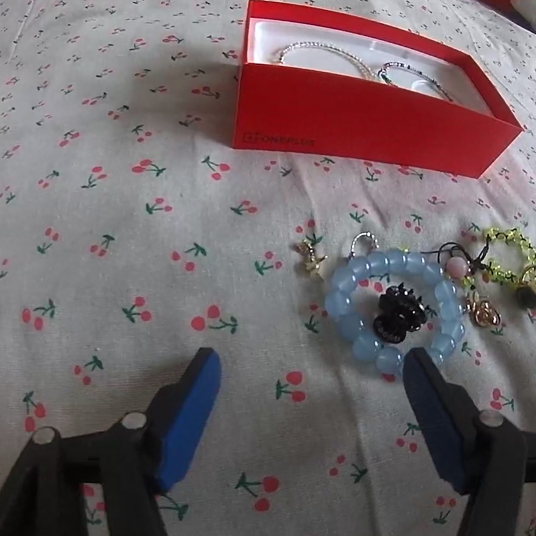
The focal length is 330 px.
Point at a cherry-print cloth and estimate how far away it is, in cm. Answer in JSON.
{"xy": [82, 228], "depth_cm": 12.7}
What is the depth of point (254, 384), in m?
0.120
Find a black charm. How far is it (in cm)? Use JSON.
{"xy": [403, 313], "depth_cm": 14.2}
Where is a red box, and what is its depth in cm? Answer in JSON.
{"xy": [289, 109], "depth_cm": 15.4}
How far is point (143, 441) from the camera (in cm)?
6.6
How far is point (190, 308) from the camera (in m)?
0.127
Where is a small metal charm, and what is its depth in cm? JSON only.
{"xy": [313, 263], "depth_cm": 15.0}
